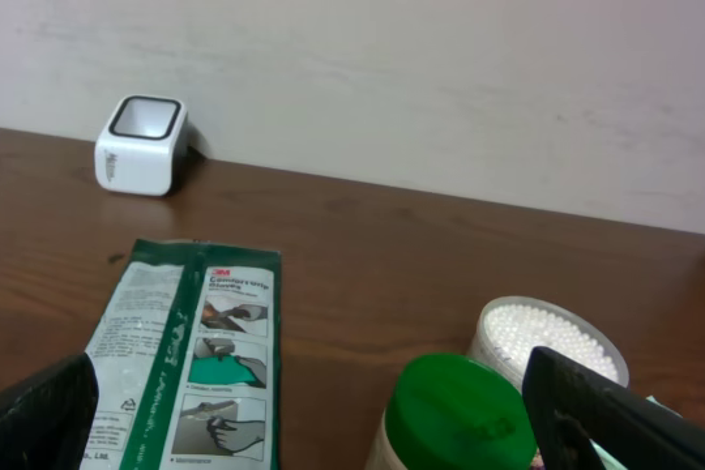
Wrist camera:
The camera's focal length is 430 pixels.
(1) do i go right to grab the smooth green plastic cap at (456,413)? (yes/no)
Solution: yes
(2) Quick one: depth of the smooth green plastic cap at (456,413)? A rough figure will do. Reply in plain English.
Solution: The scene depth at the smooth green plastic cap at (456,413) is 19 centimeters.
